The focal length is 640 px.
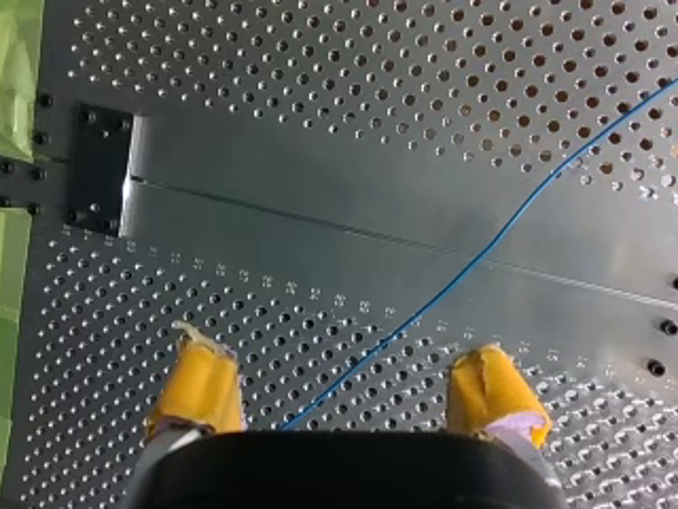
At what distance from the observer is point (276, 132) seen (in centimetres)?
48.2

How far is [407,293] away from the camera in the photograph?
18.68 inches

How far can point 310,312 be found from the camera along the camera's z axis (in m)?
0.494

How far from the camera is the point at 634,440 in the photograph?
1.475ft

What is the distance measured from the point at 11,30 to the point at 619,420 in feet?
1.818

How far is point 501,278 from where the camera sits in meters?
0.457

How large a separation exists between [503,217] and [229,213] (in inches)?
8.14

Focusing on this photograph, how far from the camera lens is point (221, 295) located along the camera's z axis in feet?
1.672

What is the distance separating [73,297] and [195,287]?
114mm

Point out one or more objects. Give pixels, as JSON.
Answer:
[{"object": "cable", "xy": [498, 240]}]

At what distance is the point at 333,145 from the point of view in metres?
0.473

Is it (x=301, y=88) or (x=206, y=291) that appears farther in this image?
(x=206, y=291)

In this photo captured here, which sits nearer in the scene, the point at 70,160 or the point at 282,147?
the point at 282,147

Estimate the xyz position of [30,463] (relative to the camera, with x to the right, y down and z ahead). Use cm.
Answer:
(-27.9, 18.9, 57.4)

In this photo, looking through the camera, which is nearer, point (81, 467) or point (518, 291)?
point (518, 291)

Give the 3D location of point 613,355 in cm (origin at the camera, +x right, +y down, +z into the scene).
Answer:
(19.1, 7.0, 44.6)

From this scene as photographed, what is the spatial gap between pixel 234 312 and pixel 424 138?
7.91 inches

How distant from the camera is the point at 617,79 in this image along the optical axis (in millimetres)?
423
